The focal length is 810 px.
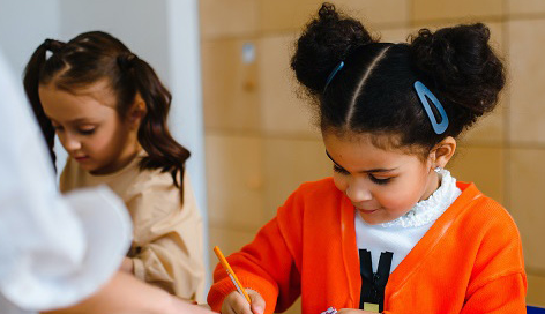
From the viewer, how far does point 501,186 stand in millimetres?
2575

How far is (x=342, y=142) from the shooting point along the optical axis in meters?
1.32

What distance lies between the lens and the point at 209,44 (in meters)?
3.48

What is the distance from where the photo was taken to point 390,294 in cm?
134

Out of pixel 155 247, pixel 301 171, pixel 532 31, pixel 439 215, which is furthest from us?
pixel 301 171

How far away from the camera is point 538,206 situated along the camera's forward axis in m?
2.49

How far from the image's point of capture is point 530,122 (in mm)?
2492

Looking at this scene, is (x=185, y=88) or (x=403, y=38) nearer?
(x=403, y=38)

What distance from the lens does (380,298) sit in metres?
1.36

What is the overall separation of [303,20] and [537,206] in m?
1.16

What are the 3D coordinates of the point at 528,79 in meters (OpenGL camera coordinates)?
(0.80, 0.24, -2.48)

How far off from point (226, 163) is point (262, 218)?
0.96 feet

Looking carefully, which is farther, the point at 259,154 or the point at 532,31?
the point at 259,154

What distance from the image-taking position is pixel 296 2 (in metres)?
3.11

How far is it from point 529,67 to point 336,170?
1334mm

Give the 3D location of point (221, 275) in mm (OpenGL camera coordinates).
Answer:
(-94, -217, -1493)

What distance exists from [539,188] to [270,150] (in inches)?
45.6

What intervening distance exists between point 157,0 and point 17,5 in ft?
2.32

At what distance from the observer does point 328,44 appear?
1.42 metres

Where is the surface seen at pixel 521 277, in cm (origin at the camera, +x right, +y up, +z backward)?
(39, -19, -125)

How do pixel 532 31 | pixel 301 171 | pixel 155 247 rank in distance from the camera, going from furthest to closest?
pixel 301 171, pixel 532 31, pixel 155 247

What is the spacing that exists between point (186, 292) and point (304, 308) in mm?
342

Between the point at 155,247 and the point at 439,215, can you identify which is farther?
the point at 155,247
